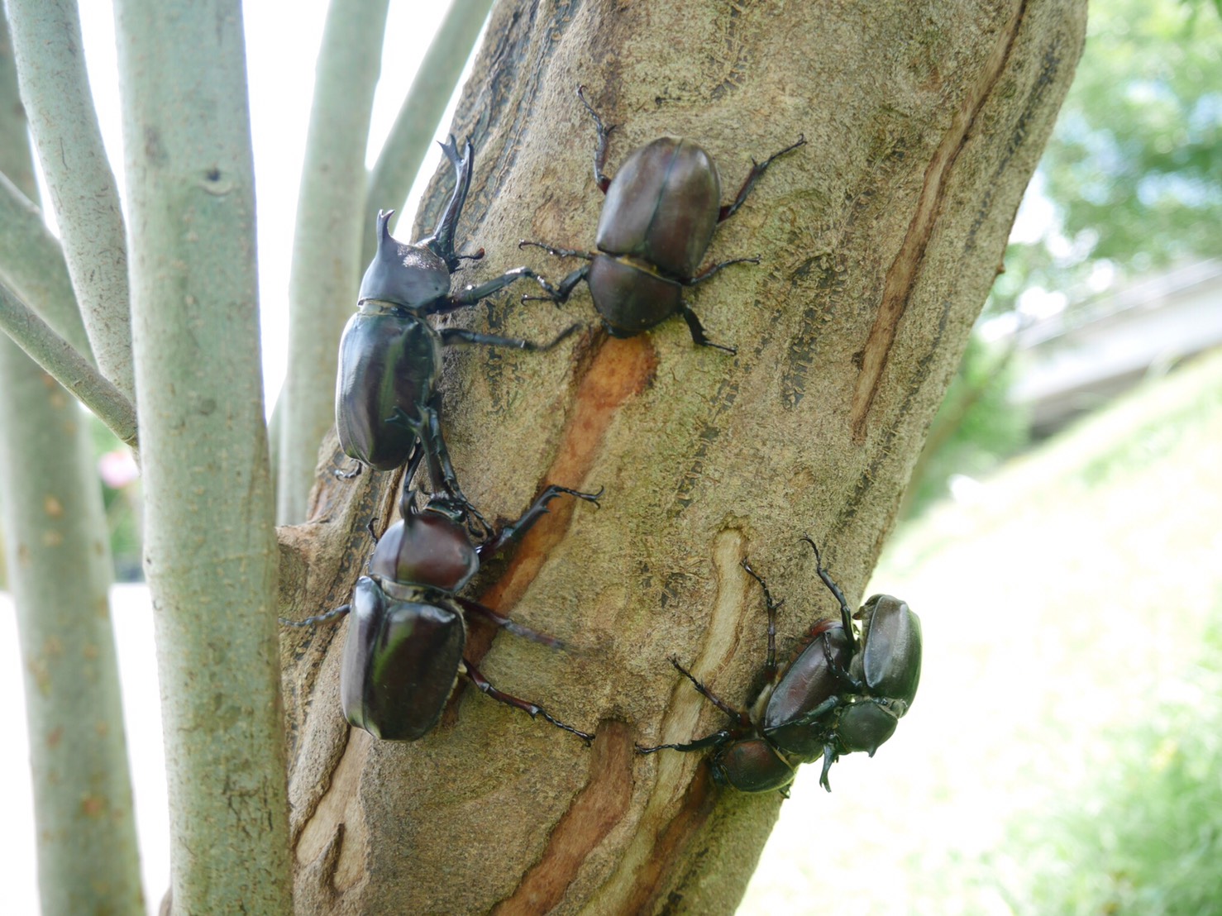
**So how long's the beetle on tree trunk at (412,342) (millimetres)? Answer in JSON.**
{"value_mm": 70}

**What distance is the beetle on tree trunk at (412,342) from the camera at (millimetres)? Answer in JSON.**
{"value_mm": 240}

